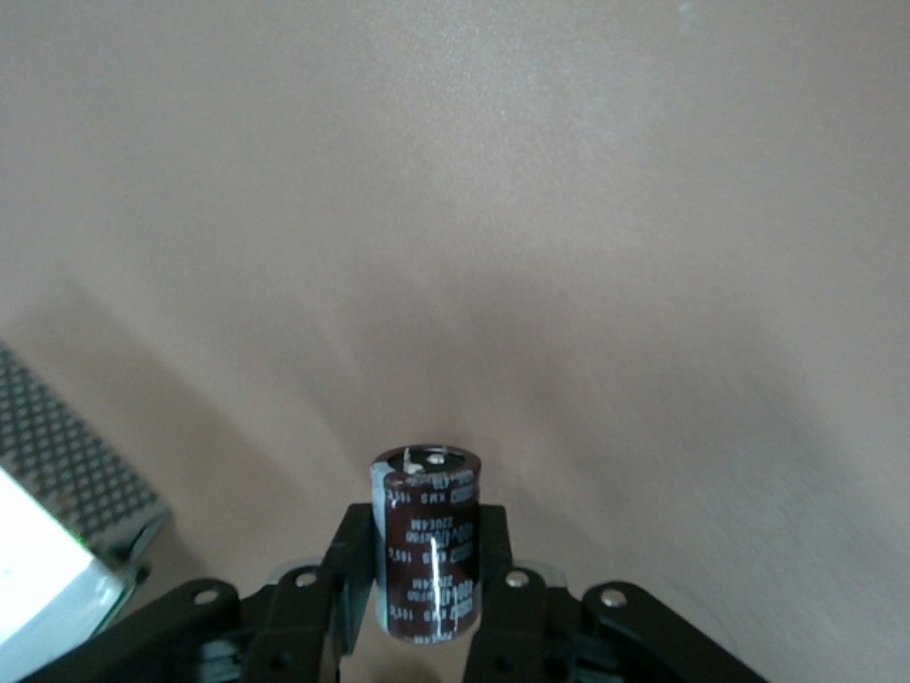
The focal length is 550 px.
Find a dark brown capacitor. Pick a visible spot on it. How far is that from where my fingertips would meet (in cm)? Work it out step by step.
Where the fingertips would meet: at (424, 555), depth ≈ 16.4 cm
Dark brown capacitor: at (425, 555), depth ≈ 14.1 cm
Ahead = object depth - fingertip depth = 14.1 - 16.4 = -2.3 cm
Right of the fingertips ≈ 0.2 cm
Down from the fingertips ≈ -0.9 cm
Distance = √(ahead² + right² + down²) = √((-2.3)² + 0.2² + (-0.9)²) = 2.5 cm
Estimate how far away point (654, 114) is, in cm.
16.1
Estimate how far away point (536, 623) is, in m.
0.099
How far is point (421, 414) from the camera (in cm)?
18.9
